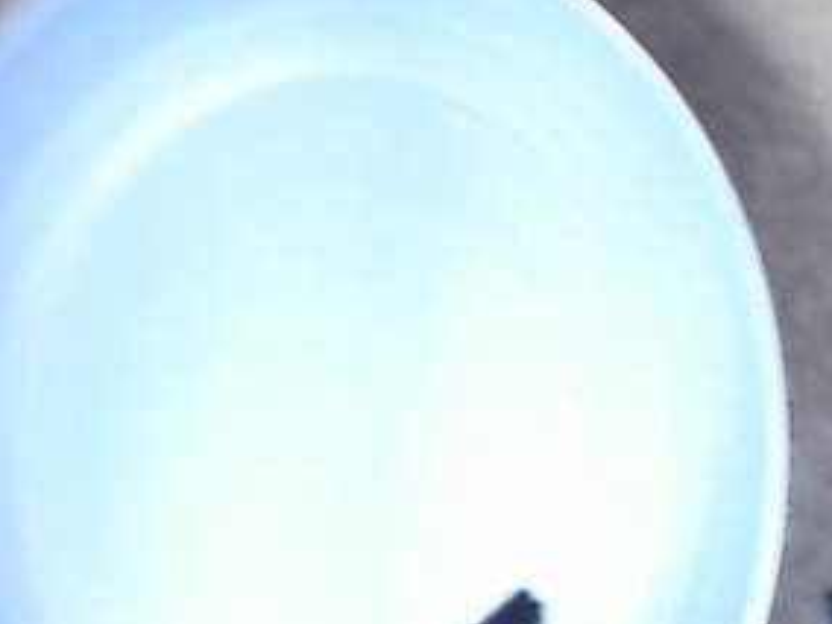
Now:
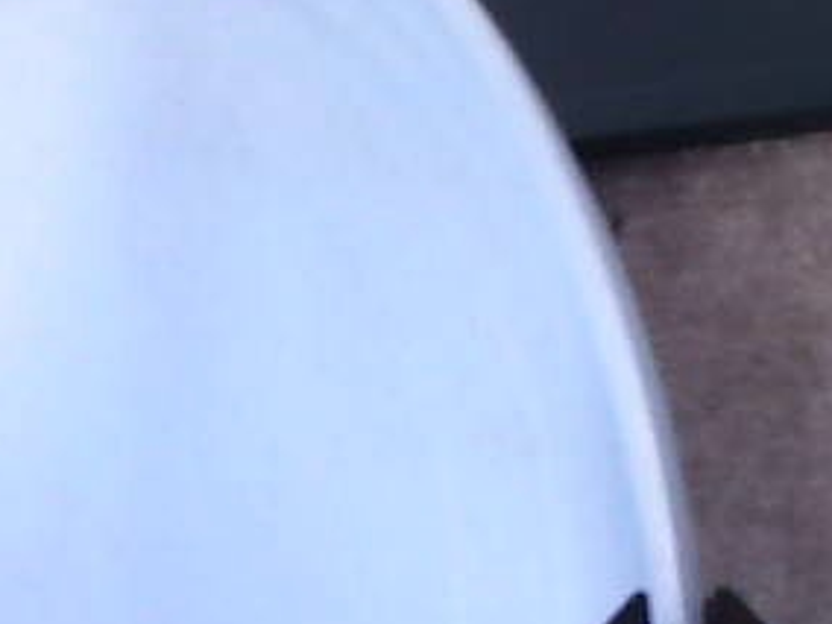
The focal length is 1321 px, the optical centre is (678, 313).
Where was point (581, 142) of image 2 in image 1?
out of view
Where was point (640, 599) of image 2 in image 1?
on the gripper
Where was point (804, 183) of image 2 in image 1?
out of view
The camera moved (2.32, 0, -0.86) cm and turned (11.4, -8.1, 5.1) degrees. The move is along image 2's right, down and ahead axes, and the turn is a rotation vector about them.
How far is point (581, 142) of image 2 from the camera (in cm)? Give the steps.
Match in image 1: out of view, so can't triangulate
Depth ~ 27.1 cm
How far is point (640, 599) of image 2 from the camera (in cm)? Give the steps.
Match in image 1: it moves with the camera, so can't triangulate
Depth ~ 12.0 cm
